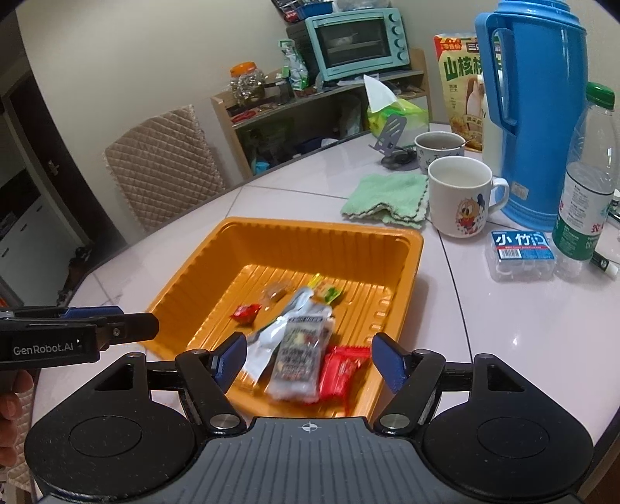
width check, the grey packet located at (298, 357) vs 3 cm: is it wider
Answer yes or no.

yes

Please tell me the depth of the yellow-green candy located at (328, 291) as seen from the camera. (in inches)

12.8 in

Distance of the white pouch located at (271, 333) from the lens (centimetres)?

28.8 cm

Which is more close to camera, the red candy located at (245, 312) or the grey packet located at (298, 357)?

the grey packet

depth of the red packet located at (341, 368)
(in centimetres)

23.5 cm

